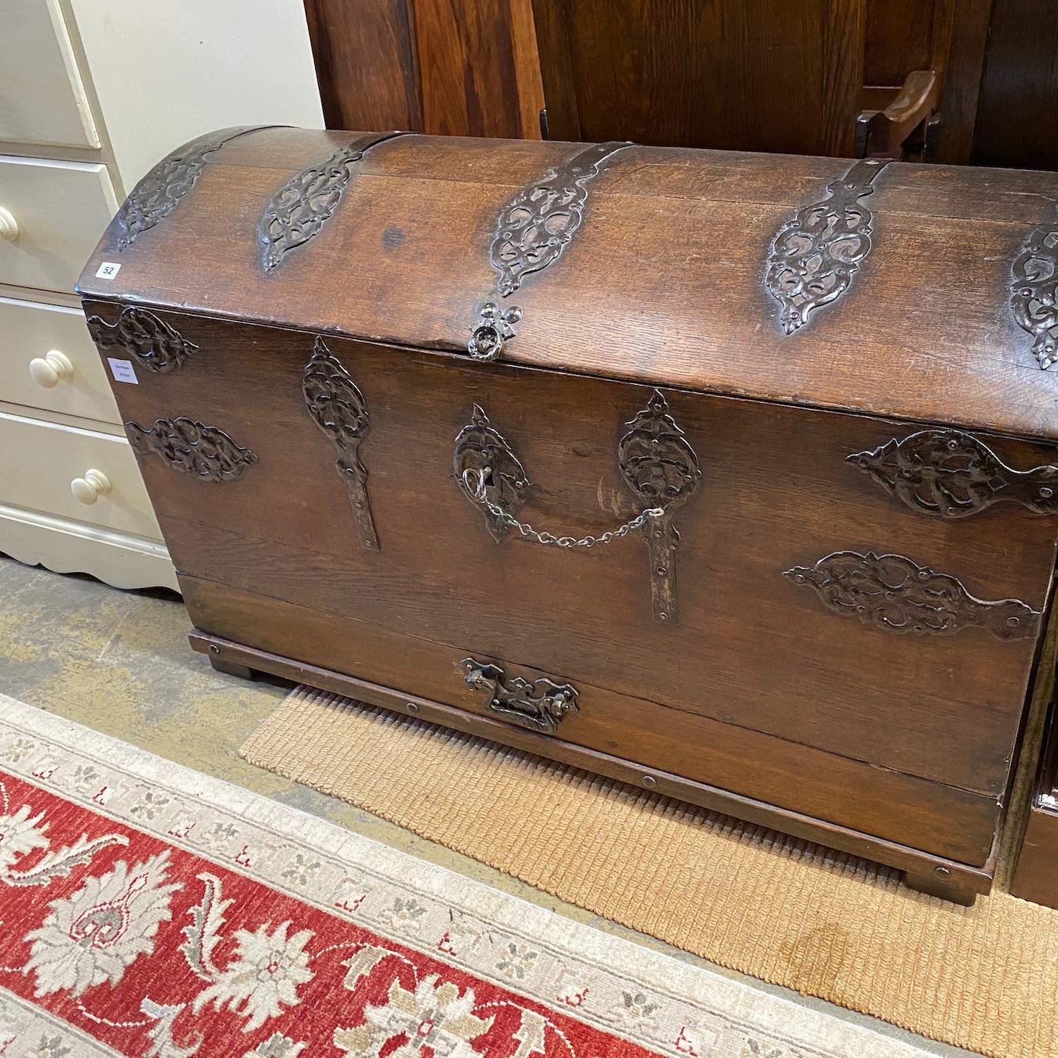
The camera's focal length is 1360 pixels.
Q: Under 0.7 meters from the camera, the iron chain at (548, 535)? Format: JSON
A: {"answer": false}
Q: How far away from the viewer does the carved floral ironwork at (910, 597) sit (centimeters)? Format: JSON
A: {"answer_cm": 147.7}
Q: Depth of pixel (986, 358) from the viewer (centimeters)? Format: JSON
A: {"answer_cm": 136.7}
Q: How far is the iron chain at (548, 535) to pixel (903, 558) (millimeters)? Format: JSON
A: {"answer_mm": 428}
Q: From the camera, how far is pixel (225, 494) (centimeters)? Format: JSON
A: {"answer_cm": 188.1}
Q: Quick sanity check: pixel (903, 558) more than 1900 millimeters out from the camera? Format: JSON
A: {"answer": false}
